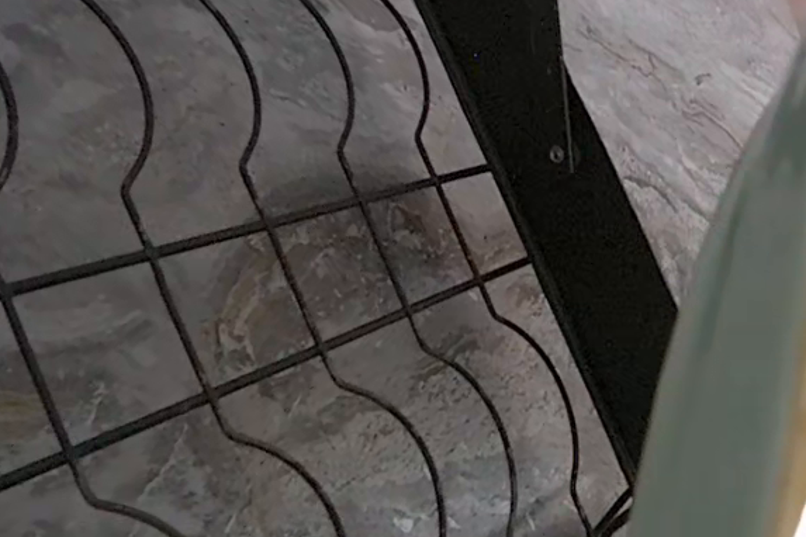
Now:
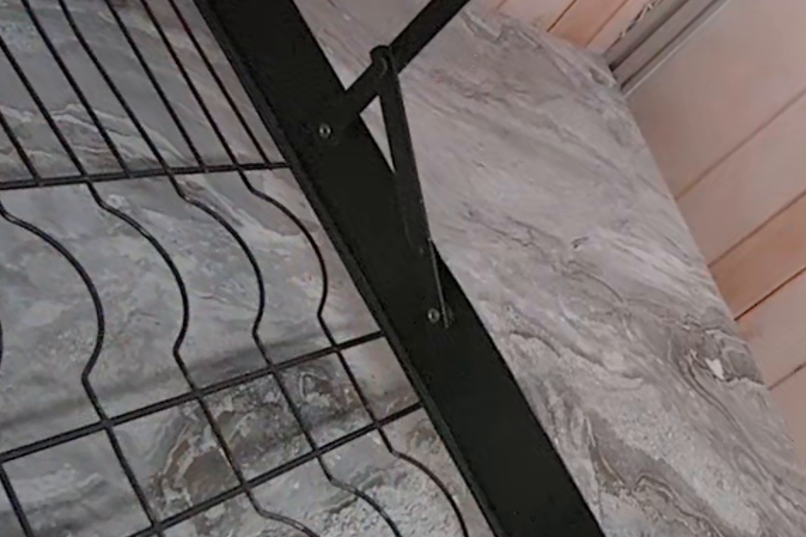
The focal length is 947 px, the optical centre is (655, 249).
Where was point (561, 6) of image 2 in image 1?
out of view
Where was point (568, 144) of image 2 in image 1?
out of view
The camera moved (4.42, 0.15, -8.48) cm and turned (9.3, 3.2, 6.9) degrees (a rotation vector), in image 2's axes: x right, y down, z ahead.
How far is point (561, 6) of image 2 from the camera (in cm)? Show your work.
In image 1: out of view, so can't triangulate
Estimated depth ≈ 84.7 cm
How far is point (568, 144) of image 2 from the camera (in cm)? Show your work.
In image 1: out of view, so can't triangulate
Estimated depth ≈ 74.1 cm
